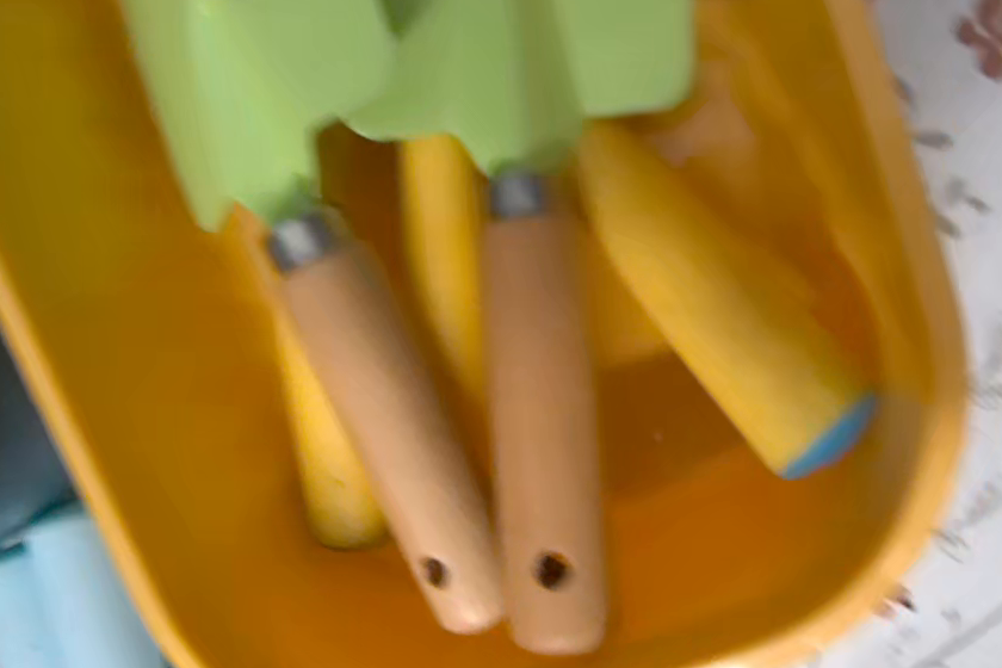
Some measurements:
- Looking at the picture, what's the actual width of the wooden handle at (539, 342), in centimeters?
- Somewhere near 2.1 cm.
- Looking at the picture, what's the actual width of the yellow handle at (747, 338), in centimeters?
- Somewhere near 2.4 cm.
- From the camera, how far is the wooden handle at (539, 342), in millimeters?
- That's 156 mm.
